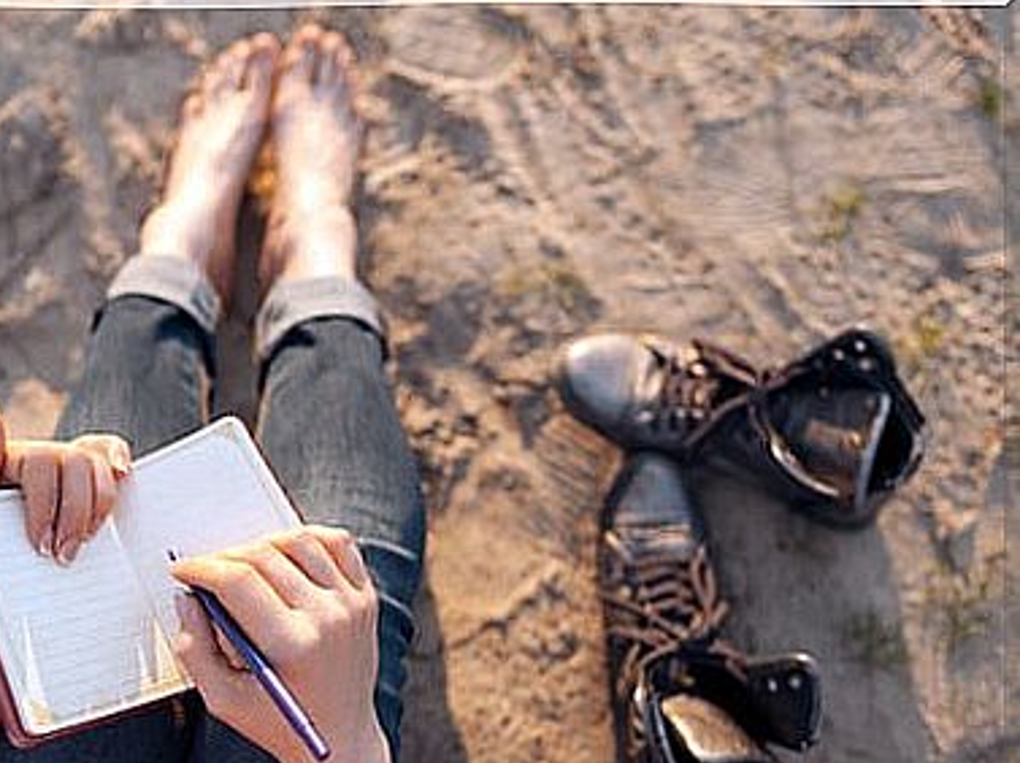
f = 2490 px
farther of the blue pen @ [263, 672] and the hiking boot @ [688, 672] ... hiking boot
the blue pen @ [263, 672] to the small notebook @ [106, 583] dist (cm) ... 12
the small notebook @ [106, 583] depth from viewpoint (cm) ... 128
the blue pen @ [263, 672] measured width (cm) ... 1
